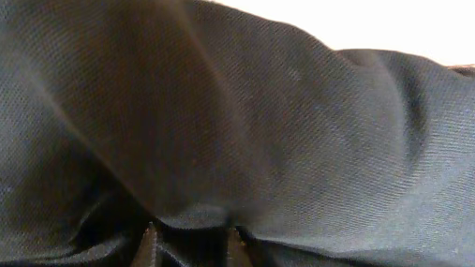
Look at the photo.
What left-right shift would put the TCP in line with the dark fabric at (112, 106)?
20 mm left
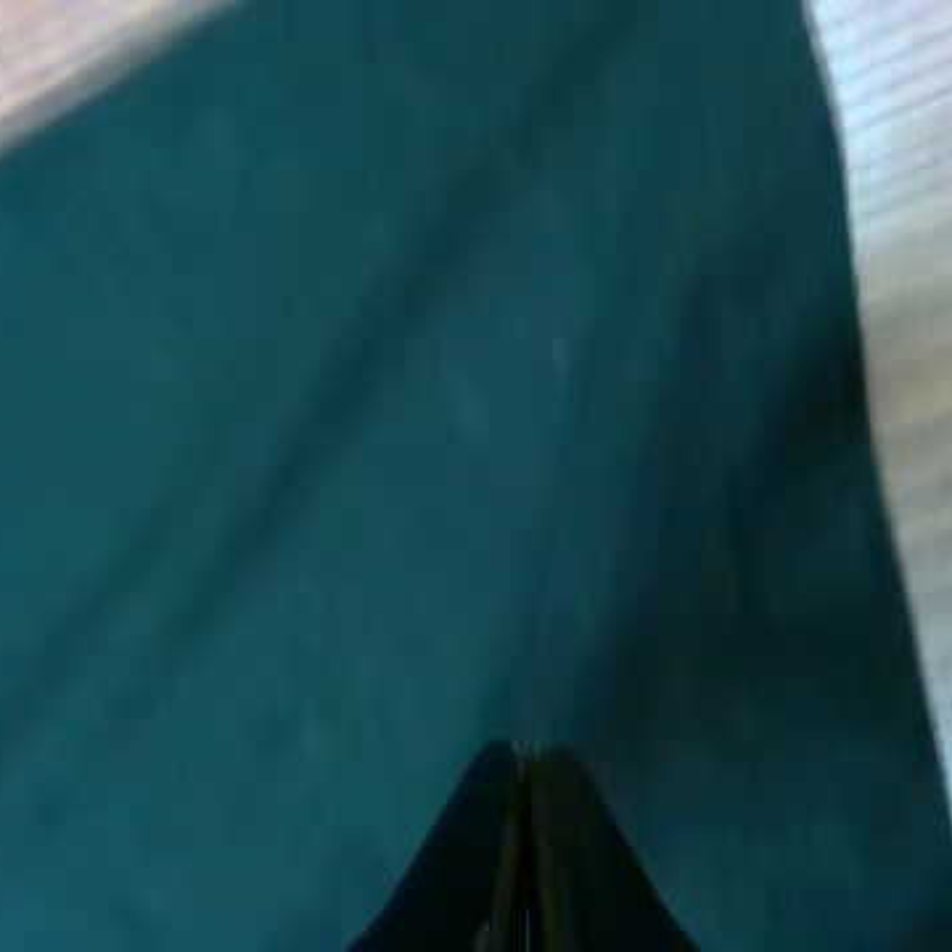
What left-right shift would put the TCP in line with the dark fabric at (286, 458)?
50 mm left
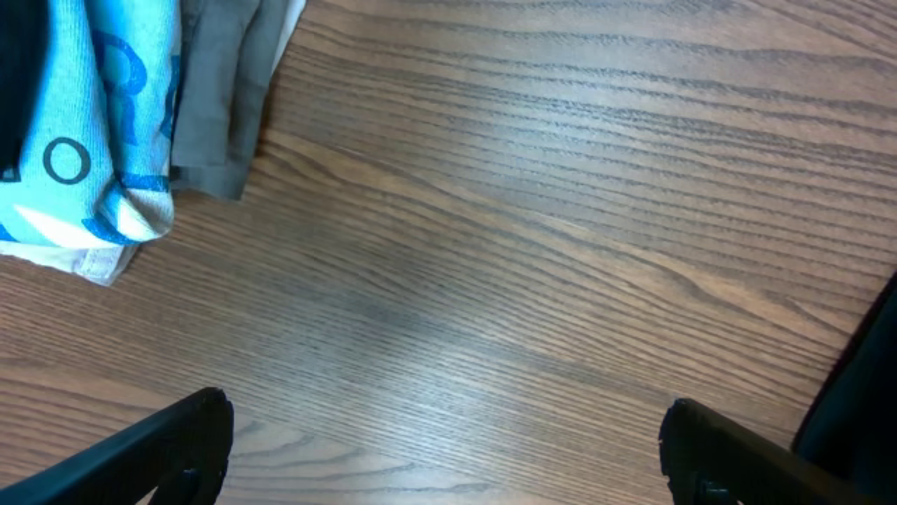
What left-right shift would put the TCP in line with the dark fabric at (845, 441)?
229 mm right
